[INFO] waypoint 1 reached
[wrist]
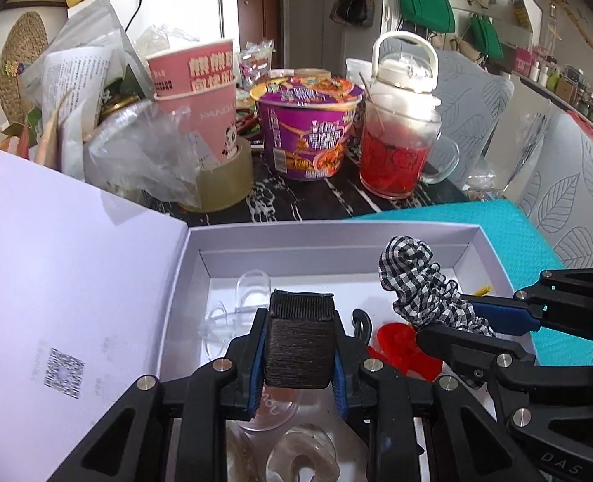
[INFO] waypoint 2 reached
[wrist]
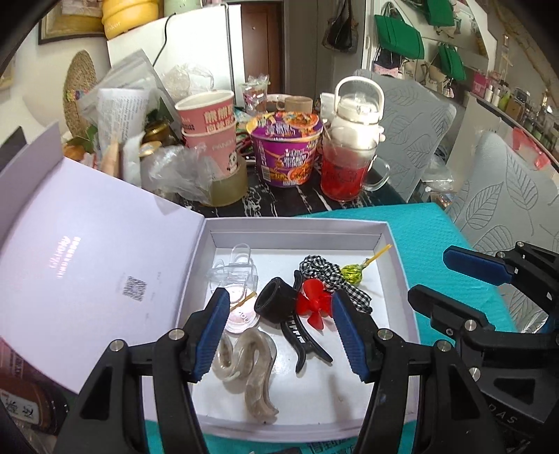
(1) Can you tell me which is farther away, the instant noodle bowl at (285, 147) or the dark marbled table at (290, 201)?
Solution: The dark marbled table
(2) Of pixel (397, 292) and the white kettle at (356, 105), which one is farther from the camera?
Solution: The white kettle at (356, 105)
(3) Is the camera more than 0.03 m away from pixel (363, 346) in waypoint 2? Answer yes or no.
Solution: Yes
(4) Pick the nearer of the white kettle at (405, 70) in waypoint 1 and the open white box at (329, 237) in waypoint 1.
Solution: The open white box
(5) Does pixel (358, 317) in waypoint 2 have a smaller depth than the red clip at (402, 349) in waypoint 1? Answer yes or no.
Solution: Yes
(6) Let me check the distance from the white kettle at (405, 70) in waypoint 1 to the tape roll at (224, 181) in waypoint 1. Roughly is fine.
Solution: 0.26 m
